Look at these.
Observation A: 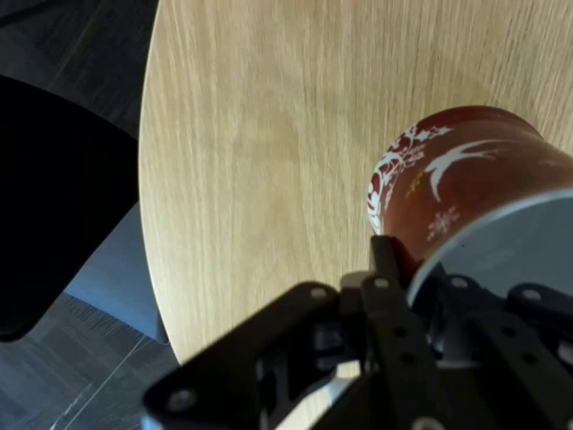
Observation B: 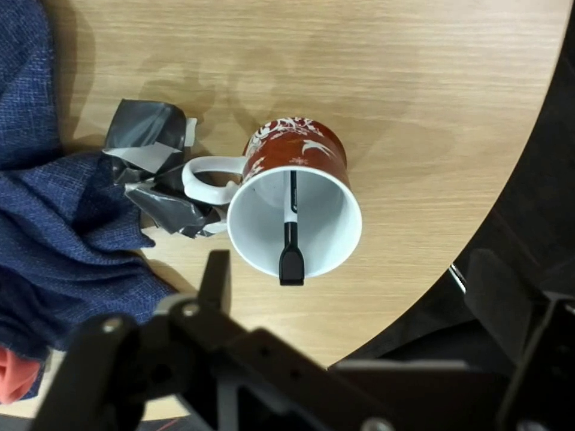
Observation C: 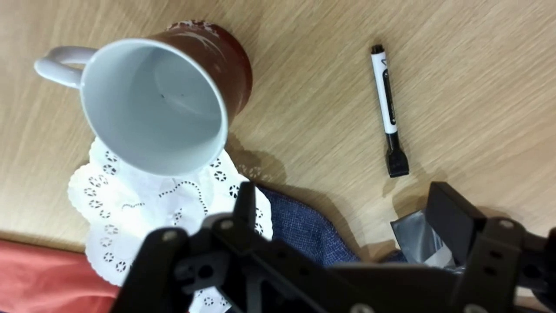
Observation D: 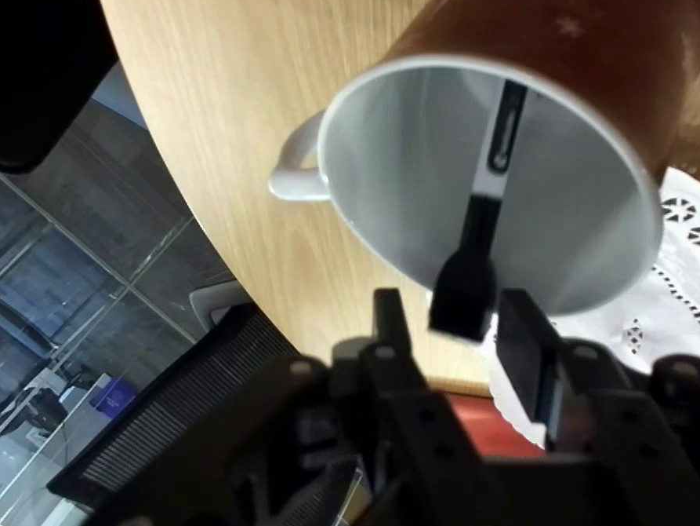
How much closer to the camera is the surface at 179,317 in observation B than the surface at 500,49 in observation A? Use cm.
8.6
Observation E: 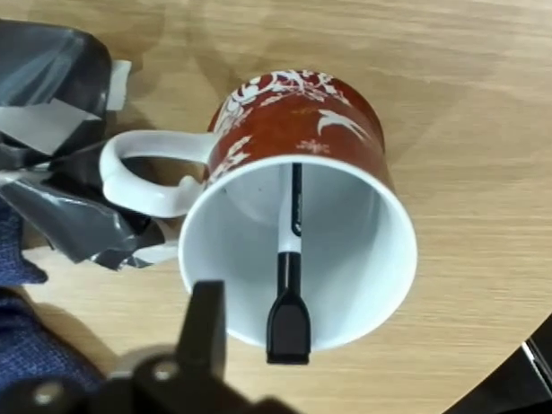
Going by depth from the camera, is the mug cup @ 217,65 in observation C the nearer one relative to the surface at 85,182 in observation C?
yes
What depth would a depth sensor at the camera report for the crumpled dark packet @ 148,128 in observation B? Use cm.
30.8
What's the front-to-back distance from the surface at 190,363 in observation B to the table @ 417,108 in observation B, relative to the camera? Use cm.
24.2
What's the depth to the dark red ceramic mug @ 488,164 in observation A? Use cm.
14.2
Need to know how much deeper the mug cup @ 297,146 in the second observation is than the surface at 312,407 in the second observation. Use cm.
23.3
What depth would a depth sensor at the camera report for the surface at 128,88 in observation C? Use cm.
23.5
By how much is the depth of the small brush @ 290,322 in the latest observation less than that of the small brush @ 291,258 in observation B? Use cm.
4.9
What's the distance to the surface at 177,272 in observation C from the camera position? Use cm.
9.7
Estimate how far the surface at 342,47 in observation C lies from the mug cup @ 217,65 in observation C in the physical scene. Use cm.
10.8
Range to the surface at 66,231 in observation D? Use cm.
276.1
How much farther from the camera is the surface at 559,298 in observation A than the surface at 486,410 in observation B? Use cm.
2.8
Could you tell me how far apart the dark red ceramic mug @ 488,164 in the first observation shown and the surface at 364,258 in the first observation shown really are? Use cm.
14.2
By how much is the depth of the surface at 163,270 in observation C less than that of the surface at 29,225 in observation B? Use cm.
27.2
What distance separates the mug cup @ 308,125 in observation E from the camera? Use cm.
25.1
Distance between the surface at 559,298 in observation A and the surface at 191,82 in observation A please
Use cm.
21.3
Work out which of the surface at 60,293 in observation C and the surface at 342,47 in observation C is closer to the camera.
surface at 342,47 in observation C
